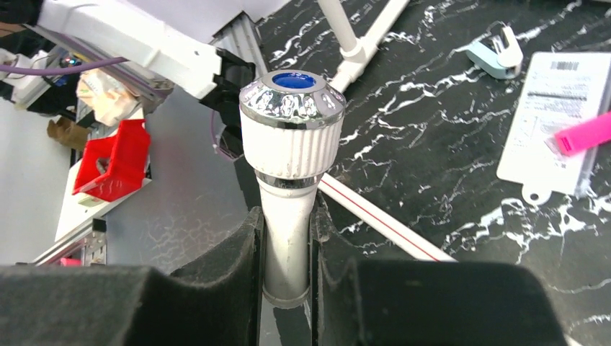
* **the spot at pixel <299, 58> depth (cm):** 59.0
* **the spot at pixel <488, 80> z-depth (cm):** 40.9
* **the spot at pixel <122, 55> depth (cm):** 38.4
